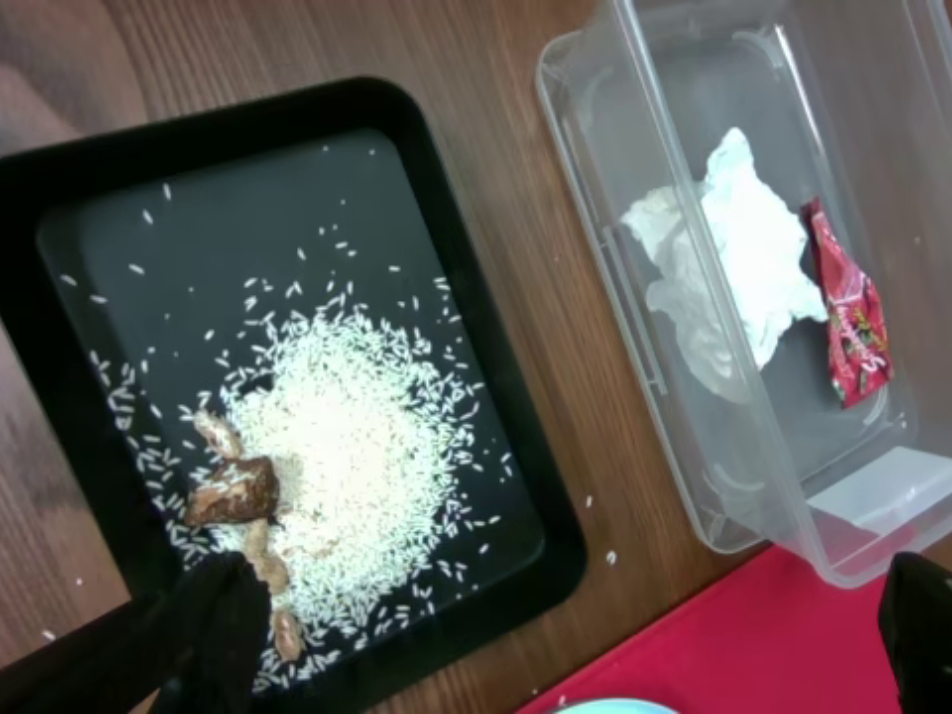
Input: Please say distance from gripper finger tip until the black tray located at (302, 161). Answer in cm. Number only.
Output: 29.4
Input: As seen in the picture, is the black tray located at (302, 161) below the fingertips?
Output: no
